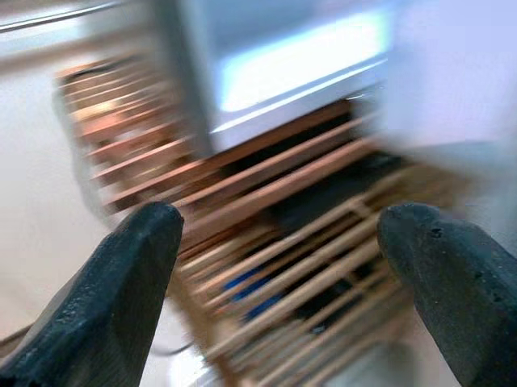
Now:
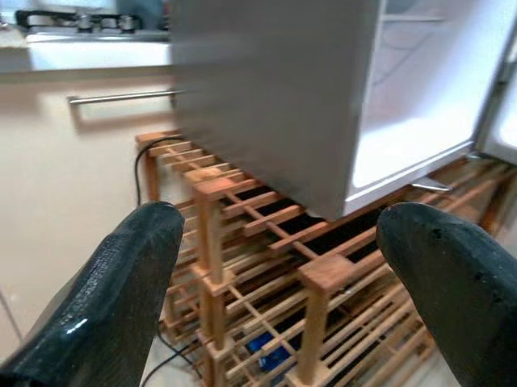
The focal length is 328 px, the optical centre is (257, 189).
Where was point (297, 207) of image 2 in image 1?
[178, 143]
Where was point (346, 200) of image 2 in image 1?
[217, 131]
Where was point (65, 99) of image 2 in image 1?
out of view
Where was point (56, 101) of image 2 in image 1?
out of view
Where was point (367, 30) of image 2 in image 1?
out of view
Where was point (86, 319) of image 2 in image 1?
on the gripper
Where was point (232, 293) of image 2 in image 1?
hidden
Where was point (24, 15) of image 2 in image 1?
out of view
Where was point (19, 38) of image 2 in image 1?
out of view
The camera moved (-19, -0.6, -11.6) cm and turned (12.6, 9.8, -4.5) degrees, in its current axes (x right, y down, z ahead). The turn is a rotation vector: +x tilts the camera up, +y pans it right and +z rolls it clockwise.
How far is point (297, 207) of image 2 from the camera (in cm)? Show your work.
Same point in image 1: (178, 143)
Lens distortion: small
With the camera's turn undone = (178, 143) rotated by (-12.6, -9.8, 4.5) degrees = (118, 206)
Shift in x = 118 - 297 = -179 px
Pixels from centre = 118 - 257 = -139 px
Depth = (focal length · move right - pixels from centre · move ahead) / shift = (328 · (-19) - (-139) · (-11.6)) / (-179) = (-6232 - 1612.4) / (-179) = -7844.4 / (-179) = 43.8 cm
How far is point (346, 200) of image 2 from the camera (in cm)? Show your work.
Same point in image 1: (217, 131)
Lens distortion: small
With the camera's turn undone = (217, 131) rotated by (-12.6, -9.8, 4.5) degrees = (161, 198)
Shift in x = 161 - 346 = -185 px
Pixels from centre = 161 - 257 = -96 px
Depth = (focal length · move right - pixels from centre · move ahead) / shift = (328 · (-19) - (-96) · (-11.6)) / (-185) = (-6232 - 1113.6) / (-185) = -7345.6 / (-185) = 39.7 cm
